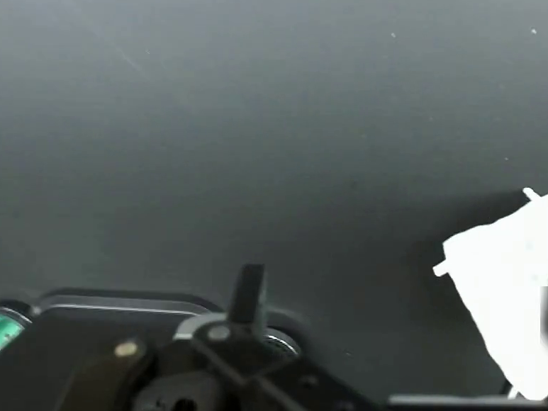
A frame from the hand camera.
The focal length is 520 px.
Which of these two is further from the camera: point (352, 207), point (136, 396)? point (352, 207)
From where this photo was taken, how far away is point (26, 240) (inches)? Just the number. 25.2
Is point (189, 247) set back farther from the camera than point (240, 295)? yes
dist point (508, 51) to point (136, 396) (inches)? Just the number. 18.4
